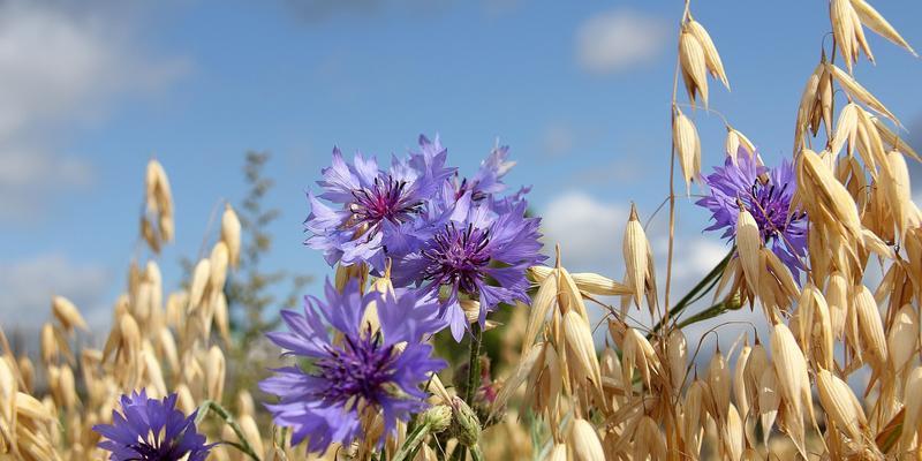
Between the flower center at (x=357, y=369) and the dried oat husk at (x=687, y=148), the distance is 10.9 cm.
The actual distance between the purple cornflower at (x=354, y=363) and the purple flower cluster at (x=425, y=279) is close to 6.3 cm.
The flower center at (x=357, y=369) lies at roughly 29.7 cm from the camera.
